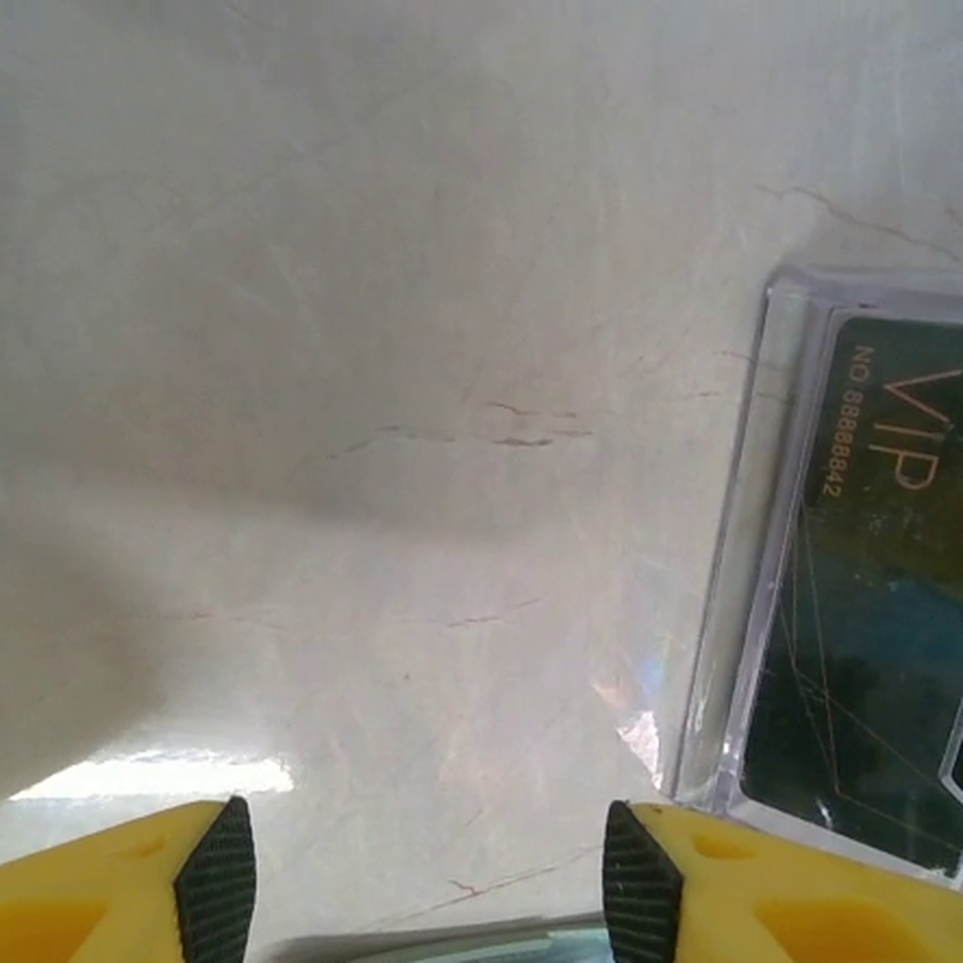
Is the black VIP card at (959, 559) beyond where the jaws end up after a 3 cm advance along their pointing direction?
a. Yes b. No
-> a
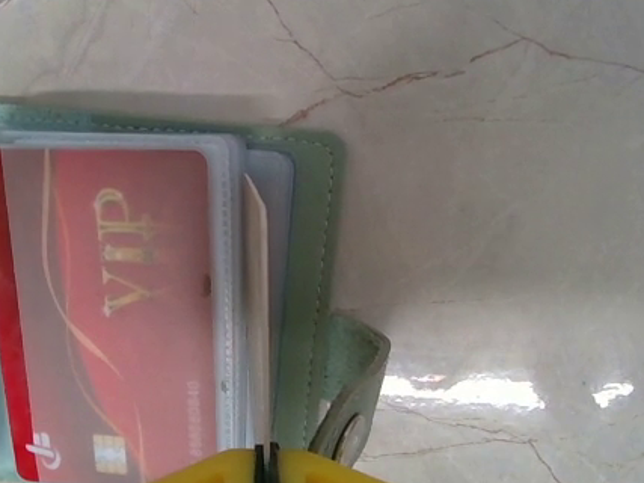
Is the red card at (94, 233) beyond where the jaws end up after a 3 cm advance along their pointing direction?
a. No b. Yes
-> b
